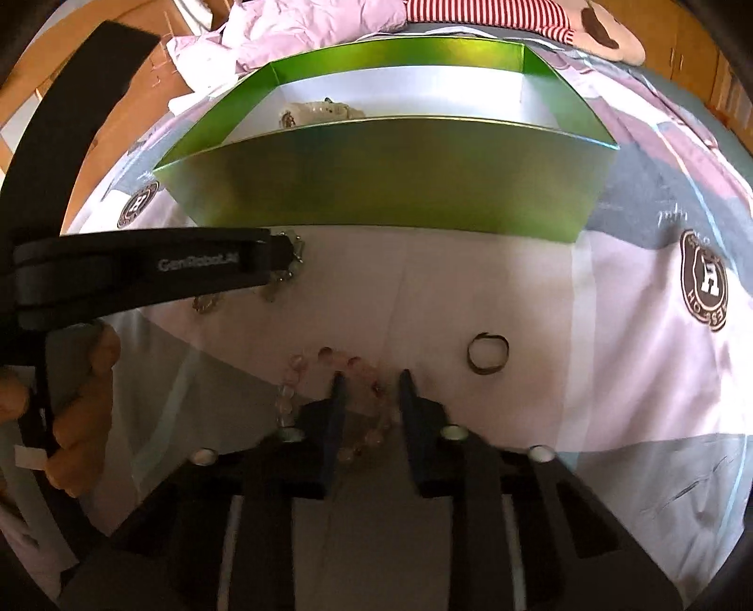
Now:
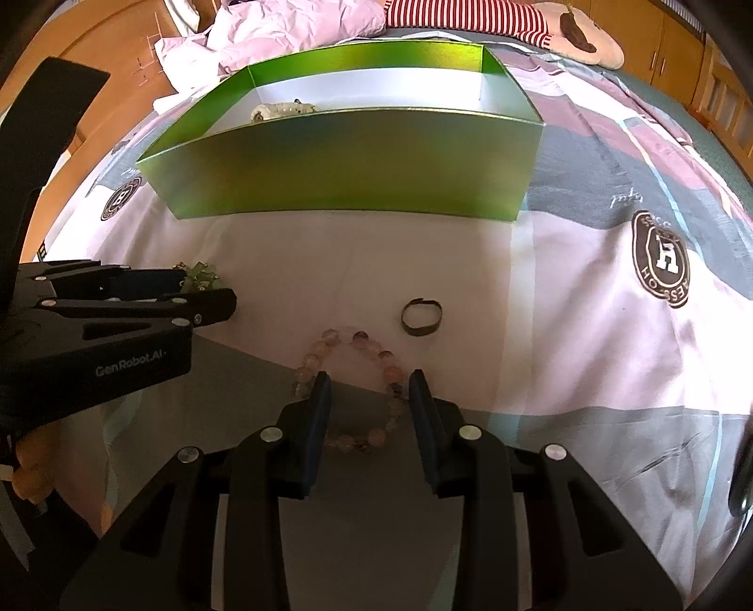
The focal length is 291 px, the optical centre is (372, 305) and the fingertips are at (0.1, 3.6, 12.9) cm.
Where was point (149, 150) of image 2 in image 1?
[168, 155]
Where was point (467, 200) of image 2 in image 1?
[523, 220]
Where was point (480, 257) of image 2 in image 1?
[543, 285]
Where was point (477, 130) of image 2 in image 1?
[537, 146]
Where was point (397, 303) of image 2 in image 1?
[461, 337]
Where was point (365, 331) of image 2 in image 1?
[424, 364]
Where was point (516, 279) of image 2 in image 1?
[578, 310]
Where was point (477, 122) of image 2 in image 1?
[537, 138]
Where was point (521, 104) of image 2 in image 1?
[583, 116]
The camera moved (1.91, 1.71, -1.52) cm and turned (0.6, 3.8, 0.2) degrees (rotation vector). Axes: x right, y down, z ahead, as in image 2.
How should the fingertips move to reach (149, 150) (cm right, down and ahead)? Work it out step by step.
Match in image 1: (168, 155)
Lens distortion: too large to triangulate
Estimated depth ≈ 15.5 cm
Right of the camera ≈ -17.9 cm
Down from the camera ≈ -12.5 cm
From the fingertips = (right, down, depth) − fingertips = (-17.9, -12.5, 15.5) − (0.1, 3.6, 12.9) = (-18.0, -16.1, 2.6) cm
Between the fingers? no
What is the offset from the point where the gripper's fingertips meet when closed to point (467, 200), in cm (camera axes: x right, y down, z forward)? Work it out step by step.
Match in image 1: (523, 220)
Lens distortion: too large to triangulate
Estimated depth ≈ 15.6 cm
Right of the camera ≈ 5.6 cm
Down from the camera ≈ -6.2 cm
From the fingertips = (right, down, depth) − fingertips = (5.6, -6.2, 15.6) − (0.1, 3.6, 12.9) = (5.5, -9.8, 2.7) cm
Between the fingers? no
